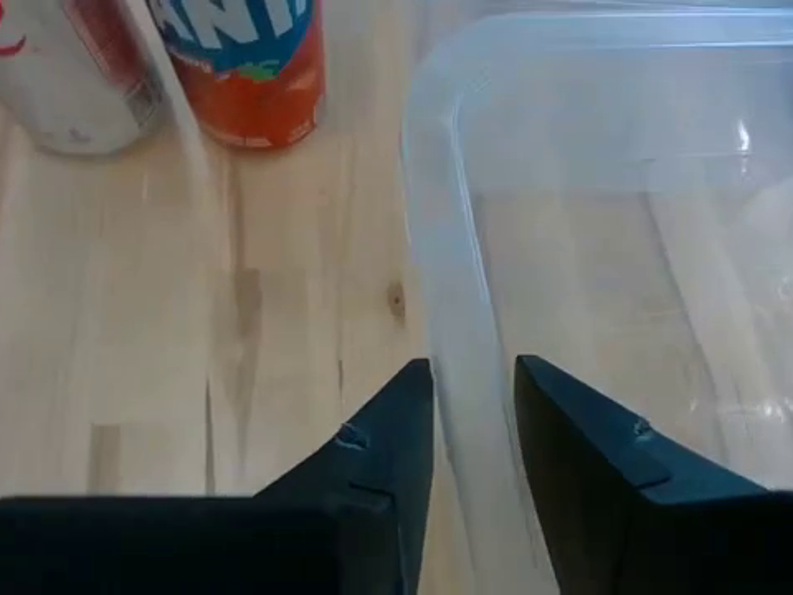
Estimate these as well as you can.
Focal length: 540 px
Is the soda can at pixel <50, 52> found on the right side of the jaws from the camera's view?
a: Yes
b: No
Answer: b
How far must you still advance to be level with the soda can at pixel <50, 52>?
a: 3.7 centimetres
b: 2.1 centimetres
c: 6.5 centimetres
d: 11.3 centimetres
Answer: d
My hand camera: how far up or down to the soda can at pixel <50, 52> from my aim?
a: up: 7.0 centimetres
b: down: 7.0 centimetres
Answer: a
